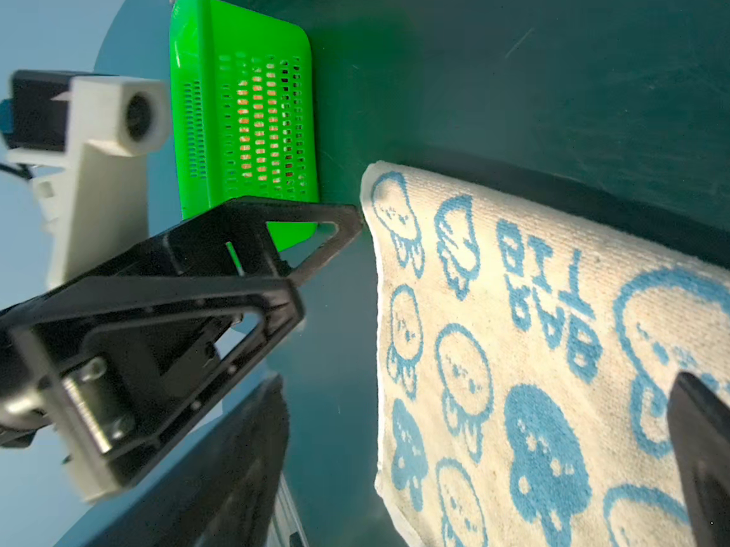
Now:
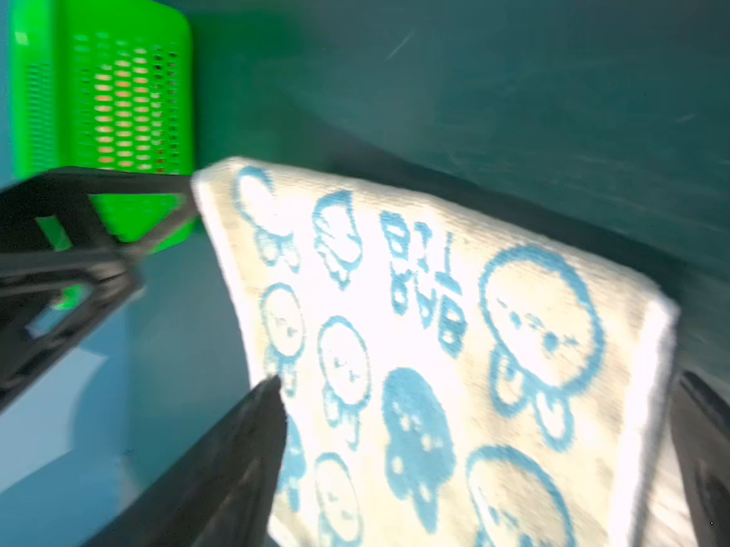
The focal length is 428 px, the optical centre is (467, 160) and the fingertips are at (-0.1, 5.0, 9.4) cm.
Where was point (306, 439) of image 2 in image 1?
[427, 441]
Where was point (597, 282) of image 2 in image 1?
out of view
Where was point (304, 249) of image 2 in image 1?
[428, 253]
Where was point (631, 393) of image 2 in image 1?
out of view
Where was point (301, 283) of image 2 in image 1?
[421, 288]
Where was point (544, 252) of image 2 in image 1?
[699, 278]
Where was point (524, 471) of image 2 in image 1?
[677, 521]
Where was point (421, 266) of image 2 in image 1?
[538, 283]
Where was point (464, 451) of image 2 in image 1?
[601, 485]
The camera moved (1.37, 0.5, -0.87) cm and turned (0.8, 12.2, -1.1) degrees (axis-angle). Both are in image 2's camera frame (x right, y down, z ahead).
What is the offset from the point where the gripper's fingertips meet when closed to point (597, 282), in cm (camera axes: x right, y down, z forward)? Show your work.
Same point in image 1: out of view, so can't triangulate
Estimated depth ≈ 13.1 cm
Right of the camera ≈ 4.0 cm
Down from the camera ≈ 3.5 cm
Offset = (right, down, depth) - fingertips = (4.0, 3.5, 13.1) - (-0.1, 5.0, 9.4) = (4.1, -1.5, 3.7) cm
Between the fingers? no
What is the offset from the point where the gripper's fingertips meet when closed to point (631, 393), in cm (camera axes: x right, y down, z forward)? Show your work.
Same point in image 1: out of view, so can't triangulate
Estimated depth ≈ 12.7 cm
Right of the camera ≈ 4.9 cm
Down from the camera ≈ 6.5 cm
Offset = (right, down, depth) - fingertips = (4.9, 6.5, 12.7) - (-0.1, 5.0, 9.4) = (5.0, 1.5, 3.3) cm
Between the fingers? no
